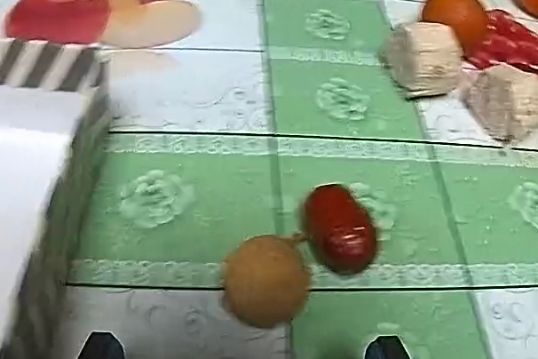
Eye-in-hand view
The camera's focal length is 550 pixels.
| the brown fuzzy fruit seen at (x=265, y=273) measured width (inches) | 0.9 |
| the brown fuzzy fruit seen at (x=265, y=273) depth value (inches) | 5.3 |
